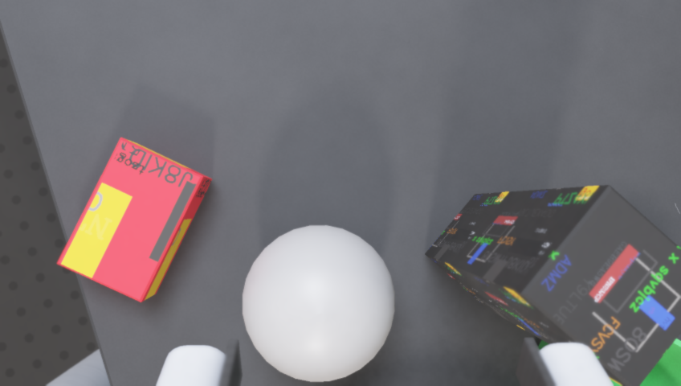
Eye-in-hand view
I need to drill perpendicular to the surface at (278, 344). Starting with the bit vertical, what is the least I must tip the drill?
about 37°

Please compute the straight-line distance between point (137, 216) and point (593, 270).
about 16 centimeters

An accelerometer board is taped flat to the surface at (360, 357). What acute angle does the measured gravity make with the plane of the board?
about 41°

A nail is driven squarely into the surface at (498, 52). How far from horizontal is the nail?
about 90°

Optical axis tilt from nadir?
about 4°

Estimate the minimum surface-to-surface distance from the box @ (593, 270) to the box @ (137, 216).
about 10 centimeters

